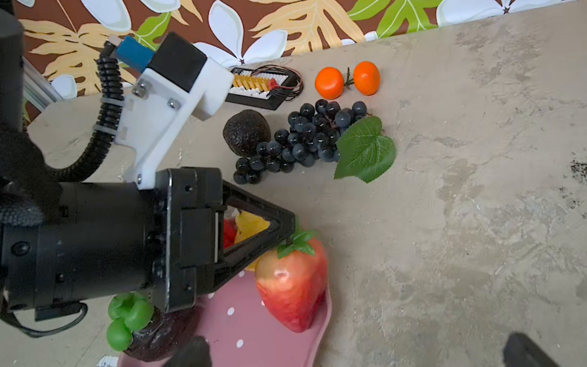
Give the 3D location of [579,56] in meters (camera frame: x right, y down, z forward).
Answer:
(0.374, -0.155, 0.376)

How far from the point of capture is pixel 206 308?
34.9 centimetres

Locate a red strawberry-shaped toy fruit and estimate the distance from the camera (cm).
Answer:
(293,285), 25.4 cm

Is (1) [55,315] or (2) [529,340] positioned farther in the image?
(1) [55,315]

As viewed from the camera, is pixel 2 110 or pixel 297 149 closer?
pixel 2 110

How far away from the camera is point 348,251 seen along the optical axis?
338 mm

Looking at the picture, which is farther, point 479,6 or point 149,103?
point 479,6

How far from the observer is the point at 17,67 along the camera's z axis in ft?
0.471

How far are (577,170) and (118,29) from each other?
2.602 ft

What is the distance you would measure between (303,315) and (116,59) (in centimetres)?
20.4

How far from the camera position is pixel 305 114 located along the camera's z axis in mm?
415

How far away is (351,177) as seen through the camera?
15.59 inches

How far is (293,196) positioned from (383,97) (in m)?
0.187

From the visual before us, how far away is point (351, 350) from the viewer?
282 millimetres

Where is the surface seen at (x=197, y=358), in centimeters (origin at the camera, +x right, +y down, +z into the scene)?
(-2.4, 4.3, 9.8)

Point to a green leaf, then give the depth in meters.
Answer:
[365, 151], 0.378 meters

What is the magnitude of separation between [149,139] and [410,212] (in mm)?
243

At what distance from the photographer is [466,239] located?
0.298 meters

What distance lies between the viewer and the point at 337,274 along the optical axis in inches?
12.88

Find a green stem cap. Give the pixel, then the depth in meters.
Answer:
(138, 314), 0.295 meters
